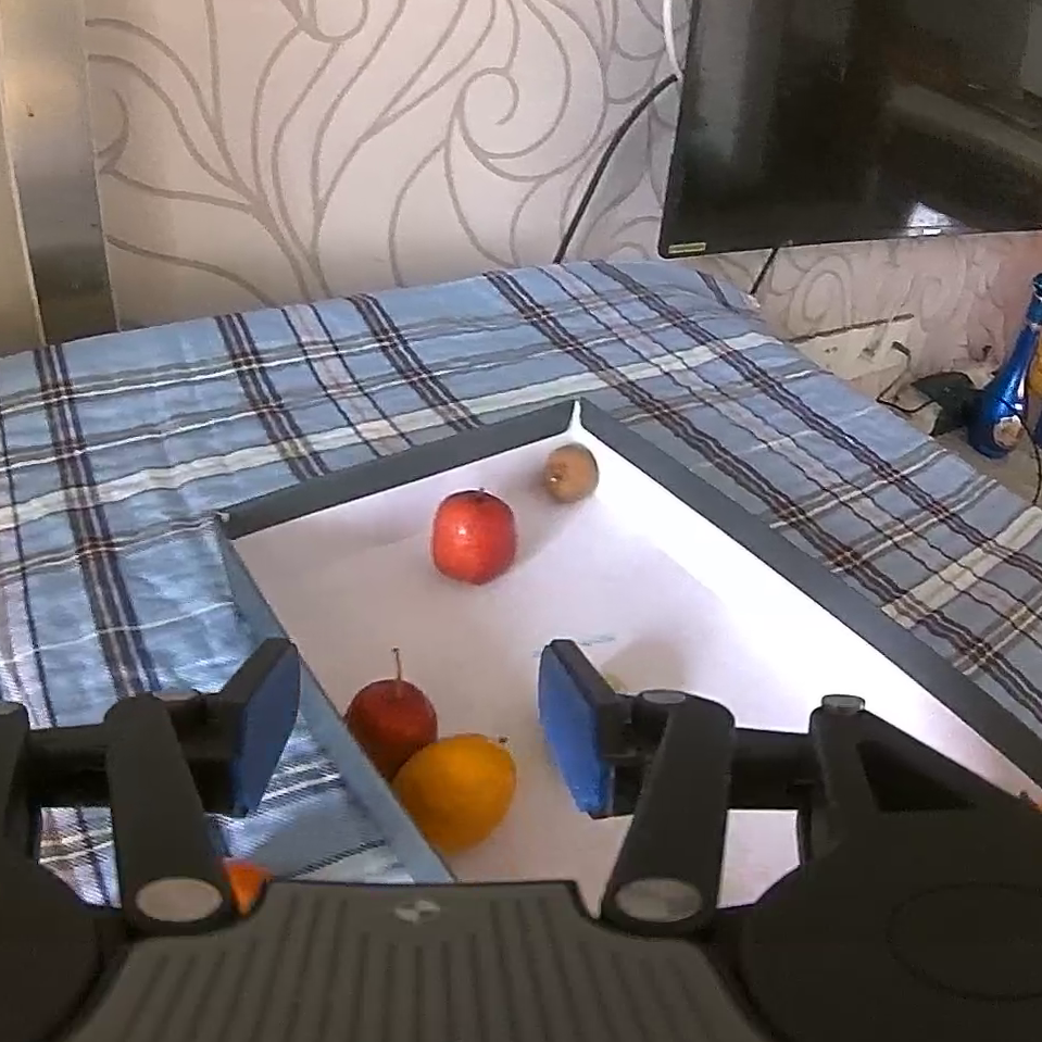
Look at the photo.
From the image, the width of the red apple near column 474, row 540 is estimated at three centimetres.
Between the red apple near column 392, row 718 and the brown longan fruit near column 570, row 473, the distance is sixteen centimetres.
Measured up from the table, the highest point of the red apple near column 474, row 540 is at three centimetres.
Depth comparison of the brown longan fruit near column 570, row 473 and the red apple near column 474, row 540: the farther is the brown longan fruit.
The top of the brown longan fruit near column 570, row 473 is two centimetres above the table.
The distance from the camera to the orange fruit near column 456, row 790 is twenty-one centimetres.
